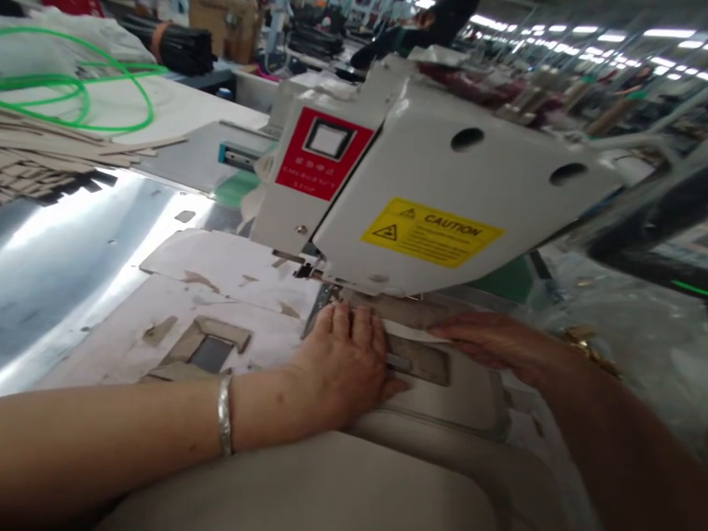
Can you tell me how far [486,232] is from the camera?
179 millimetres

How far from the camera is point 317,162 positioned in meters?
0.157

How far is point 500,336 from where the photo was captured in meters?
0.302

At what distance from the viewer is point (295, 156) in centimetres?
15.5

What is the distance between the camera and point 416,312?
0.385 metres

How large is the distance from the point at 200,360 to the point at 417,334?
0.229 meters

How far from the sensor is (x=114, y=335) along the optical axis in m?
0.215

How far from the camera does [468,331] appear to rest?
13.00 inches

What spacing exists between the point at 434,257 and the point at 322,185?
89 millimetres

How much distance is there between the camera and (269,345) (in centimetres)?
27.7

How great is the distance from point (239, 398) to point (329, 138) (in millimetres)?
204

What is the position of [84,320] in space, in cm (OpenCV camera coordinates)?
(-23.6, 6.5, 21.4)

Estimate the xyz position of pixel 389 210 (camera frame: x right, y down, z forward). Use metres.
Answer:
(0.018, -0.040, 0.172)

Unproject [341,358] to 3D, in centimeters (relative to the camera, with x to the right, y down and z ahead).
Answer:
(-1.2, 9.8, 24.0)

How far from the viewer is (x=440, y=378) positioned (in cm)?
33.1

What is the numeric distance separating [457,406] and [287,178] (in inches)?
12.46
